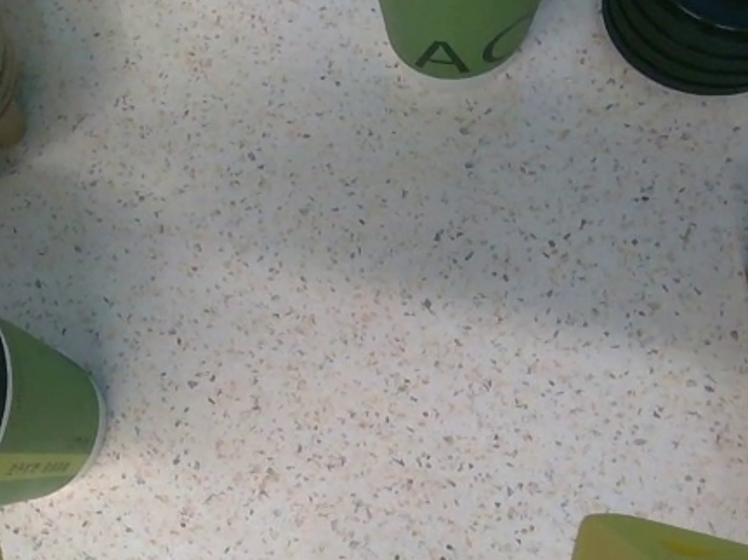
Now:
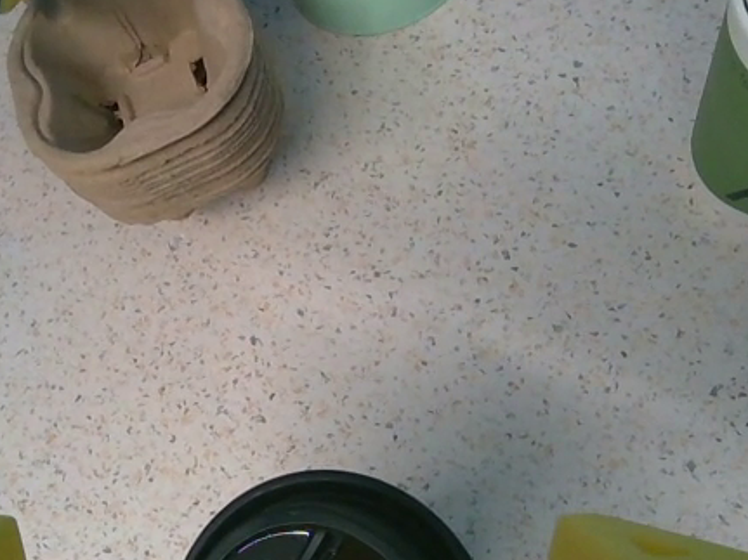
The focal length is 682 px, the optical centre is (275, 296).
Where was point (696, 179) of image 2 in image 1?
[396, 57]
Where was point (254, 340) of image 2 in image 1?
[39, 284]
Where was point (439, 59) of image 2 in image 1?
out of view
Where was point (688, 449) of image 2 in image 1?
[423, 290]
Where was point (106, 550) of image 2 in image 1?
out of view
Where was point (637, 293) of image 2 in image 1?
[366, 167]
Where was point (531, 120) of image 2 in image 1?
[257, 31]
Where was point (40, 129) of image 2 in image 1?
out of view
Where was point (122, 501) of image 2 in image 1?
out of view
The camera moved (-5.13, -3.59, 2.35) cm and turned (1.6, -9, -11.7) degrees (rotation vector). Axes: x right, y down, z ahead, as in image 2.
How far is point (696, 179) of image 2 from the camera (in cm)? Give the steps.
Same point in image 1: (396, 57)
Lens distortion: small
With the camera's turn undone = (396, 57) rotated by (-1.6, 9, 11.7) degrees = (555, 109)
Disparity in x = 555 - 696 = -141 px
Pixels from centre = 555 - 275 = 280 px
Depth = (focal length * move right - pixels from centre * move ahead) / disparity = (682 * (-5.13) - 280 * 2.35) / (-141) = (-3498.66 - 658) / (-141) = -4156.66 / (-141) = 29.5 cm
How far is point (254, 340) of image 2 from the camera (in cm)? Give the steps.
Same point in image 1: (39, 284)
Lens distortion: small
With the camera's turn undone = (39, 284) rotated by (-1.6, 9, 11.7) degrees = (158, 268)
Disparity in x = 158 - 254 = -96 px
Pixels from centre = 158 - 275 = -117 px
Depth = (focal length * move right - pixels from centre * move ahead) / disparity = (682 * (-5.13) - (-117) * 2.35) / (-96) = (-3498.66 - (-274.95)) / (-96) = -3223.71 / (-96) = 33.6 cm
